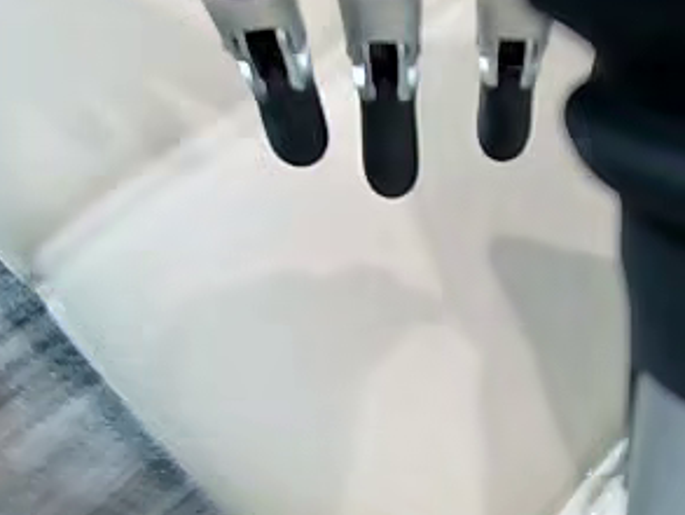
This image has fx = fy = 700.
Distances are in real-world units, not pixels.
Measure the straight-line distance from the spot at pixel (134, 85) to the spot at pixel (75, 83).
1.6 cm
In three-dimensional space, how far apart are the spot at pixel (92, 183) and the spot at pixel (606, 478)?
Options: 9.7 cm | 20.2 cm | 2.2 cm | 4.7 cm
20.2 cm
camera to the spot at pixel (606, 478) distance pls
Options: 24.9 cm | 16.5 cm
24.9 cm
Guess how far the spot at pixel (277, 464) is from the lens.
Options: 41.6 cm | 25.4 cm | 68.3 cm | 112.1 cm
25.4 cm
Is the spot at pixel (134, 85) less than 40 cm away from where the picture was taken?
Options: Yes | No
Yes
How far off is the spot at pixel (75, 83) from whoever took this picture?
Options: 44.2 cm | 22.4 cm
22.4 cm
please estimate depth for the spot at pixel (426, 345)
Options: 46.9 cm | 23.6 cm | 66.1 cm | 33.3 cm
23.6 cm
How far apart, point to point, are the spot at pixel (277, 464) and the spot at pixel (134, 118)?
Options: 12.2 cm | 6.8 cm | 3.8 cm
12.2 cm
